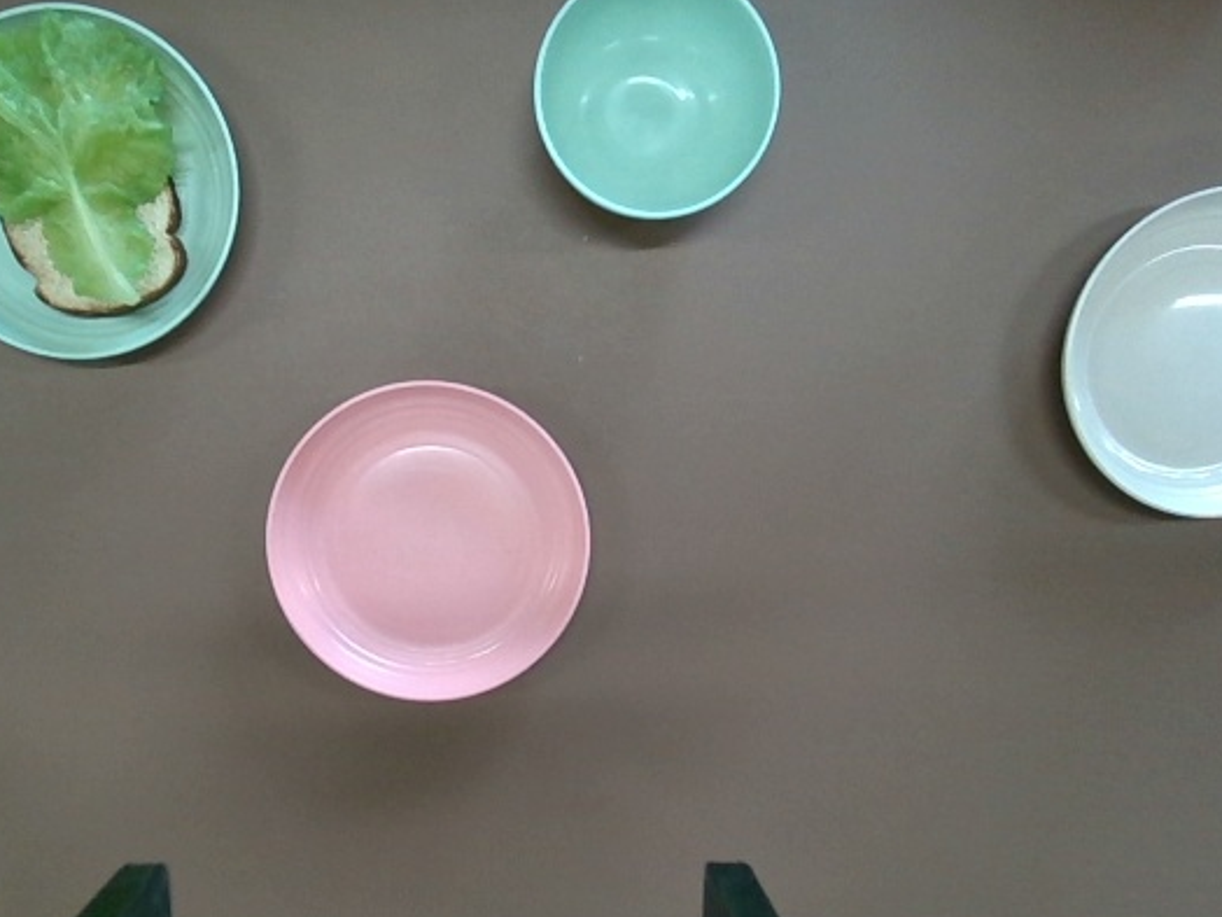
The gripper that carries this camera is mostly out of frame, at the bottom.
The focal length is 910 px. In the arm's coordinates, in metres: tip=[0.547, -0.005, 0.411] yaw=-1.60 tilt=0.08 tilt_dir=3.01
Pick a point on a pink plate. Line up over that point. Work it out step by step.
Pink plate: at (430, 514)
Going straight down, the gripper lands at: (486, 532)
Gap right in the picture ≈ -0.034 m
Gap up in the picture ≈ 0.012 m
Picture right, in the arm's axes = (cos(yaw), sin(yaw)) = (cos(-1.60), sin(-1.60)) = (-0.029, -1.000)
Picture up, in the arm's axes = (-sin(yaw), cos(yaw)) = (1.000, -0.029)
Move = gap right * picture right + gap up * picture up = -0.034 * (-0.029, -1.000) + 0.012 * (1.000, -0.029) = (0.013, 0.034) m
Target = tip + move = (0.547, -0.005) + (0.013, 0.034) = (0.560, 0.029) m
Length of the move = sqrt(0.013^2 + 0.034^2) = 0.036 m
Lined up before moving (within 0.02 m)? 0.036 >= 0.02, so no
